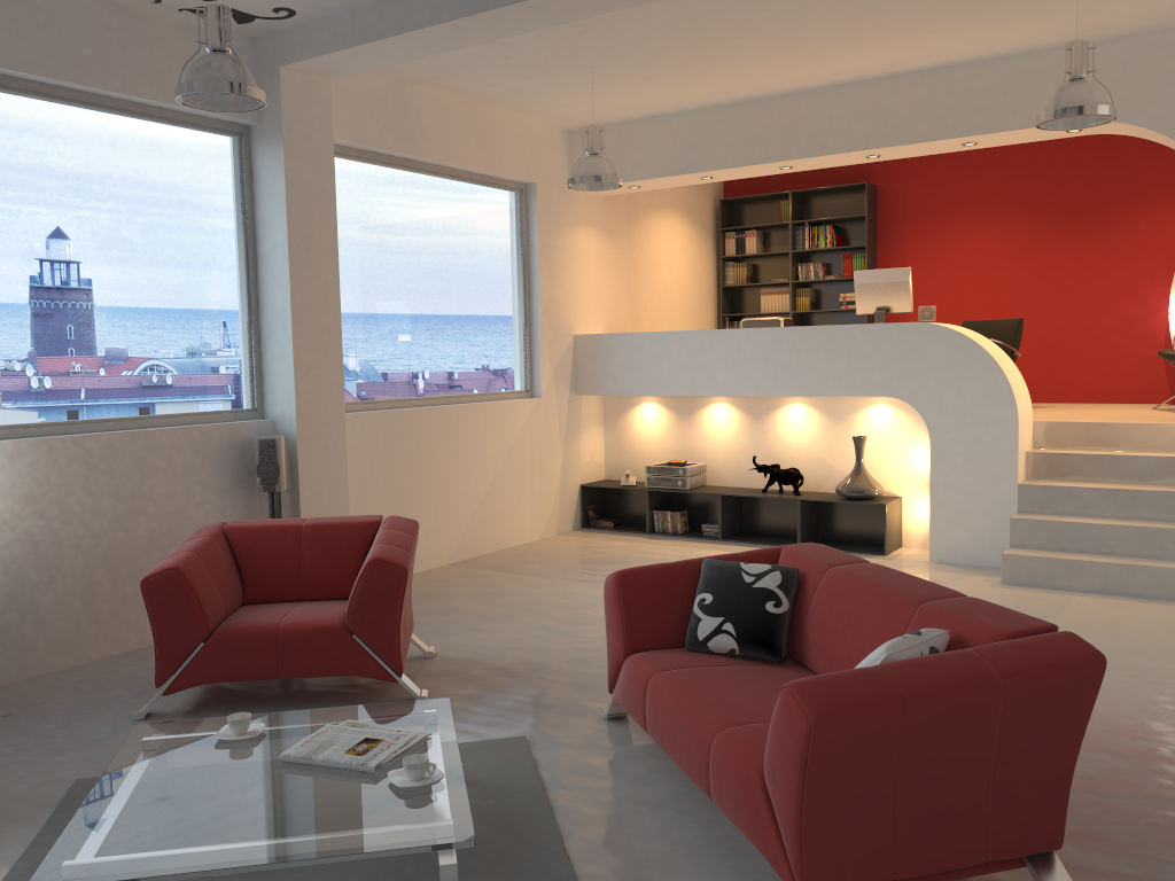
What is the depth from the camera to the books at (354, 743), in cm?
329.1
